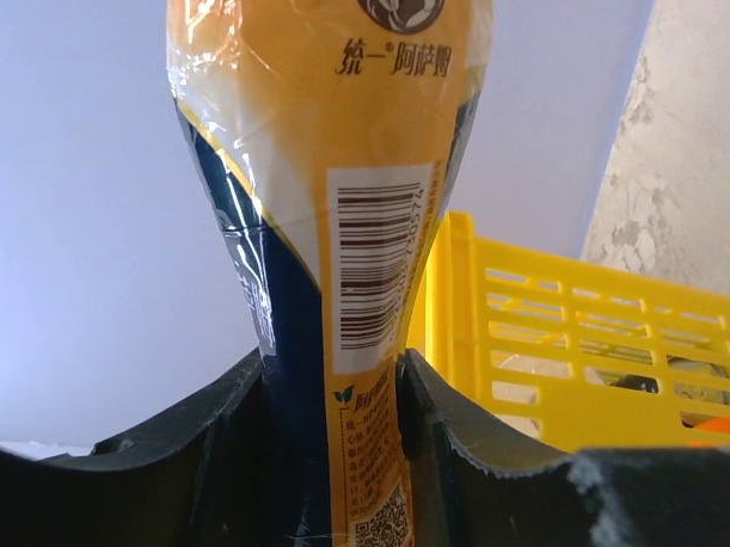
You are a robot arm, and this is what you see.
Relative to the camera, the point at (349, 326) sits at a depth of 8.5 centimeters.
From the look of it, the point at (449, 96) is 7.7 centimeters from the camera.
From the look of it, the point at (221, 503) is 7.6 centimeters from the camera.
